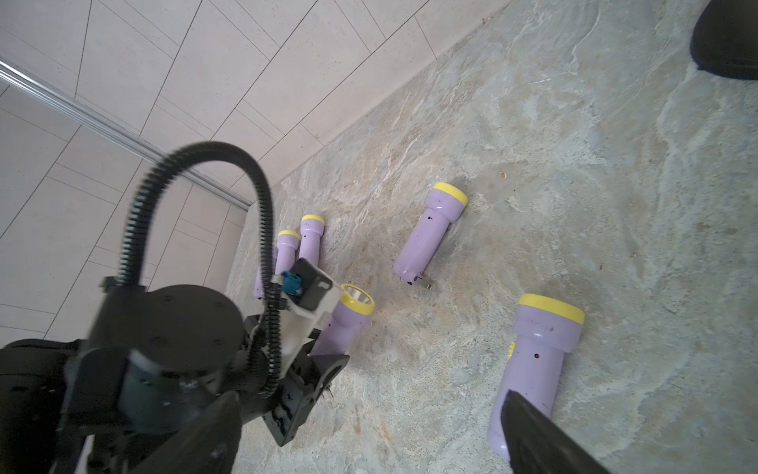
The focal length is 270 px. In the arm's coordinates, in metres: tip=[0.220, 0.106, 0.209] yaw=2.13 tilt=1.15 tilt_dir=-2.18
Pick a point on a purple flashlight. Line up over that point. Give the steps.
Purple flashlight: pixel (312, 224)
Going straight down, the gripper lands at: (524, 416)
Offset right in the image ≈ -0.288 m
Offset up in the image ≈ 0.299 m
Image right, in the arm's axes = (cos(yaw), sin(yaw)) = (cos(2.13), sin(2.13)) = (-0.531, 0.848)
Image up, in the arm's axes = (-sin(yaw), cos(yaw)) = (-0.848, -0.531)
Move = offset right · image right + offset up · image up = -0.288 · (-0.531, 0.848) + 0.299 · (-0.848, -0.531) = (-0.101, -0.403) m
Target = tip + move = (0.220, 0.106) + (-0.101, -0.403) = (0.119, -0.297) m
Distance to move = √((-0.101)² + (-0.403)²) = 0.415 m
Lined up before moving (within 0.02 m)? 0.415 ≥ 0.02, so no
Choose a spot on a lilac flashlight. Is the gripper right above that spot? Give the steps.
Lilac flashlight: pixel (446, 200)
Going straight down, the gripper lands at: (524, 416)
Offset right in the image ≈ -0.018 m
Offset up in the image ≈ 0.206 m
Image right, in the arm's axes = (cos(yaw), sin(yaw)) = (cos(2.13), sin(2.13)) = (-0.531, 0.848)
Image up, in the arm's axes = (-sin(yaw), cos(yaw)) = (-0.848, -0.531)
Move = offset right · image right + offset up · image up = -0.018 · (-0.531, 0.848) + 0.206 · (-0.848, -0.531) = (-0.165, -0.125) m
Target = tip + move = (0.220, 0.106) + (-0.165, -0.125) = (0.055, -0.019) m
Distance to move = √((-0.165)² + (-0.125)²) = 0.207 m
Lined up (within 0.02 m)? 0.207 ≥ 0.02, so no
